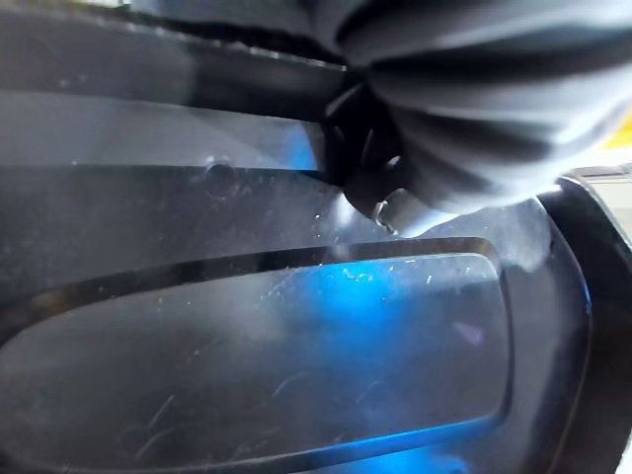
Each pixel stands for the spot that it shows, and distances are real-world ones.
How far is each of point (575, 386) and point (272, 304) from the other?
0.153 m

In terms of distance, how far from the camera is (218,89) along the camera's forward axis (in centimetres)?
8.1

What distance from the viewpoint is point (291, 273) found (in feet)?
0.304

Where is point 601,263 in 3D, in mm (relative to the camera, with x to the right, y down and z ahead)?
(133, 10, 143)

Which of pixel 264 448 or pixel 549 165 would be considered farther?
pixel 264 448

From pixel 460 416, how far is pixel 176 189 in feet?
0.413

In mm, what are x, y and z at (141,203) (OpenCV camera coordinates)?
(-51, -11, 81)

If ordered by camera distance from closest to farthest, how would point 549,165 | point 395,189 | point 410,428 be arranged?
1. point 549,165
2. point 395,189
3. point 410,428

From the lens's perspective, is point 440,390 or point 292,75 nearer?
point 292,75

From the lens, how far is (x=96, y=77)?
7.3 centimetres

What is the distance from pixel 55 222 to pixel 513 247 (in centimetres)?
16.2

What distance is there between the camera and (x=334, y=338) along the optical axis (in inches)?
3.75

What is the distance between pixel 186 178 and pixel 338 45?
0.179 ft

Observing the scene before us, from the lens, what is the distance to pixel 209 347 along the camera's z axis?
0.083m

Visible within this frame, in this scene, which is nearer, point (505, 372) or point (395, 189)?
point (395, 189)

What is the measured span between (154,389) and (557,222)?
179 mm

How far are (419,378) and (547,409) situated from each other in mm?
74

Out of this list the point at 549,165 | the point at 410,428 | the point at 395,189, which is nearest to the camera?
the point at 549,165

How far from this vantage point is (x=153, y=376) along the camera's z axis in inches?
3.07

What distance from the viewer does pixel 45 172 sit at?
2.87 inches

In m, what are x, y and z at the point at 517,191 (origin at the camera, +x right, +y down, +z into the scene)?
(0.036, -0.010, 0.057)

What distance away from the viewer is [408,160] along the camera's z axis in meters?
0.069

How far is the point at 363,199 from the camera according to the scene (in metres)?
0.090
